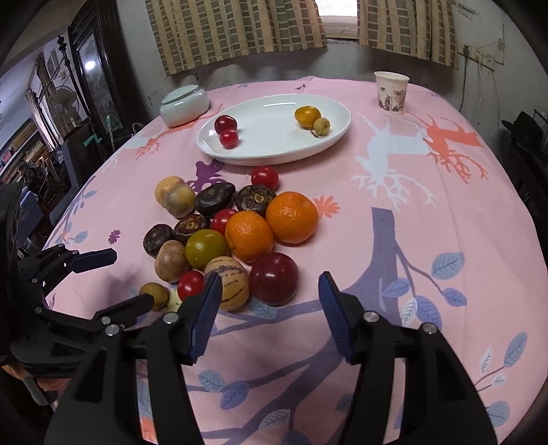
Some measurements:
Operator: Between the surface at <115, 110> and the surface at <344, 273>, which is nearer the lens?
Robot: surface at <344, 273>
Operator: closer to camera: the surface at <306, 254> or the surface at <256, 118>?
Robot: surface at <306, 254>
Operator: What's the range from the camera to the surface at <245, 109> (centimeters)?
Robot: 39.0
